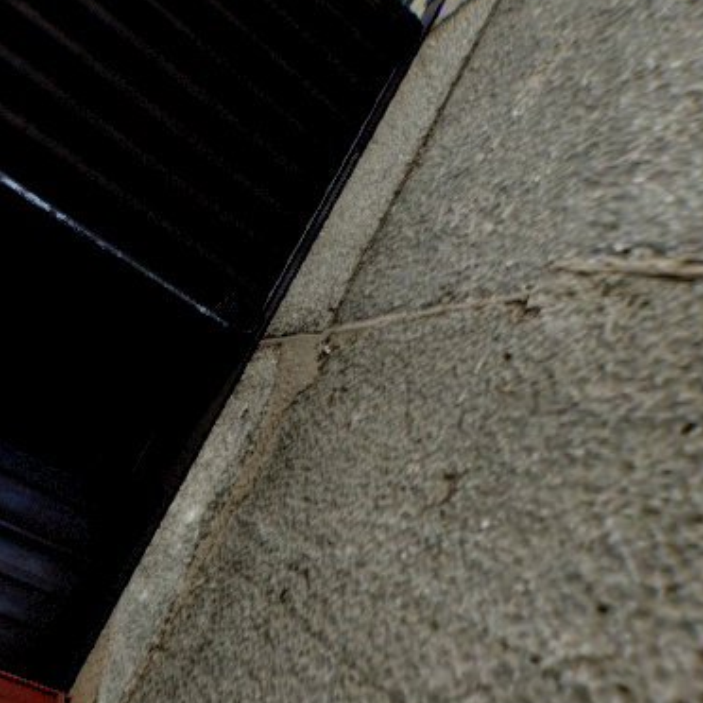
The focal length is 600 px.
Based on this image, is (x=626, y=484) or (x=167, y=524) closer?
(x=626, y=484)

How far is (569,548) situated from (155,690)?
330 centimetres

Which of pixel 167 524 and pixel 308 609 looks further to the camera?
pixel 167 524

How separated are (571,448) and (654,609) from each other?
2.42 ft

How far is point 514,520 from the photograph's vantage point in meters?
2.61

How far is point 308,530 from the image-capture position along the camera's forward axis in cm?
375

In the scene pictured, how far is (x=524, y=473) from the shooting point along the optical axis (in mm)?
2726

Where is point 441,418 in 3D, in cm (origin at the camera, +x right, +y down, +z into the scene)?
(47, 38, 338)

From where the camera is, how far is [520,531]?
256 cm

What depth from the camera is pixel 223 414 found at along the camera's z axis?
6.20 meters

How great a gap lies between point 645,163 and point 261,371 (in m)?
3.72

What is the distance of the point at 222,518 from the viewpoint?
4.83 meters

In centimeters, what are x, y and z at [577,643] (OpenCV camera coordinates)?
(75, 100, 212)

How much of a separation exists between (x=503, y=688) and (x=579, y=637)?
0.34 meters

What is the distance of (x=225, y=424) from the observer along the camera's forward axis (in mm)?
5998

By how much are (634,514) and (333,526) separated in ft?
5.84

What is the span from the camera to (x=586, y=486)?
2.46 metres

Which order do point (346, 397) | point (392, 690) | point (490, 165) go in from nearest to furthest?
point (392, 690) → point (346, 397) → point (490, 165)

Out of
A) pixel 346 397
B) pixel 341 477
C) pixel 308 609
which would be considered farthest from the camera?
pixel 346 397

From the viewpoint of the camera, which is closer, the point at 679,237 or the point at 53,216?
the point at 679,237

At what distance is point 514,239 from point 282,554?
2428mm

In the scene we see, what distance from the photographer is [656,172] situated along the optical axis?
336 cm

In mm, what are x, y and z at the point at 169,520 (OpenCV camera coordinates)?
(-1836, 1705, 5753)
